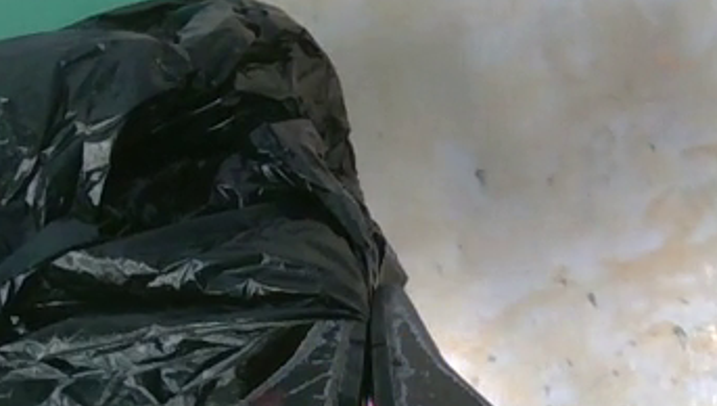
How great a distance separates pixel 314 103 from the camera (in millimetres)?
180

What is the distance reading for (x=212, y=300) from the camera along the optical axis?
0.553 feet

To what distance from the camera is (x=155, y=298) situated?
17.2 centimetres

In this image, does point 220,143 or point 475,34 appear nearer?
point 220,143

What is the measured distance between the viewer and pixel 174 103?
171 millimetres

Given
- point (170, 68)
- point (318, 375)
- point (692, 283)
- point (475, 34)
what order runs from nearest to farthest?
point (318, 375) < point (170, 68) < point (692, 283) < point (475, 34)

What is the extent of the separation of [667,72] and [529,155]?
5.3cm

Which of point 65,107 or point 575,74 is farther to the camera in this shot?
point 575,74

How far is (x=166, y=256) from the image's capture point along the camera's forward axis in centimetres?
17.1

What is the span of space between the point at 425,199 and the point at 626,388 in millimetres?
95

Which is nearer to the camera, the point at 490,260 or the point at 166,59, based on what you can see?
the point at 166,59

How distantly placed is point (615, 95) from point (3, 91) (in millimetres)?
186

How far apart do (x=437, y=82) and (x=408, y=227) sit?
0.176 feet

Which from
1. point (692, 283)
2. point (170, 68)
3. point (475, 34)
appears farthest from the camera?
point (475, 34)

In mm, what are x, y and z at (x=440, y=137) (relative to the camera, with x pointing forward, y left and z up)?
(323, -29, 24)

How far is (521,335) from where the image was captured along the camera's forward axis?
1.011 ft

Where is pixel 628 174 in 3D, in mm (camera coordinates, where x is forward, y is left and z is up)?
(285, -86, 9)

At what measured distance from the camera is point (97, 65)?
0.568 ft

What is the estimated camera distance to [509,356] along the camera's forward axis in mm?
311

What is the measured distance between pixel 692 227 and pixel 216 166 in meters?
0.16

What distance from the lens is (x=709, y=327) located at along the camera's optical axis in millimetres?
273

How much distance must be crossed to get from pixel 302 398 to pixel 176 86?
0.09 m

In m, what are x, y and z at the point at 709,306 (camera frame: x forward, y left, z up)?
(0.273, -0.108, -0.032)
